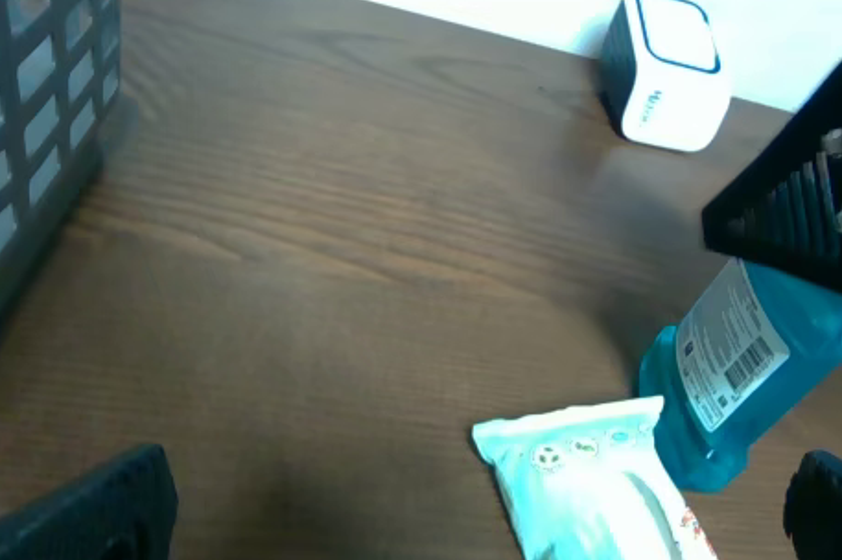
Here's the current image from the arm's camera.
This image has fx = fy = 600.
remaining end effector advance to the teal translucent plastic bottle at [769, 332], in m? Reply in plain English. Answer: For the fingertips to be even with the teal translucent plastic bottle at [769, 332], the arm must advance 0.120 metres.
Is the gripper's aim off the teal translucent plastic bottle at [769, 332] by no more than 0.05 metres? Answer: no
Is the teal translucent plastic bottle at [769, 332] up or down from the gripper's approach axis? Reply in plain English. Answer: For pointing at the teal translucent plastic bottle at [769, 332], the required vertical shift in the gripper's own frame is down.
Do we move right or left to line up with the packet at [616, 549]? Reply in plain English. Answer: Relative to the gripper, the packet at [616, 549] is on the right.
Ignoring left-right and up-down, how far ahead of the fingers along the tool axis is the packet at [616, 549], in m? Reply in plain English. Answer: Along the gripper's pointing direction, the packet at [616, 549] lies ahead of the fingertips by 0.071 metres.
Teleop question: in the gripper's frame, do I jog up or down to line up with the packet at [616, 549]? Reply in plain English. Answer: In the gripper's frame, the vertical direction toward the packet at [616, 549] is down.
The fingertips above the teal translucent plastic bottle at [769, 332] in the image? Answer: No.
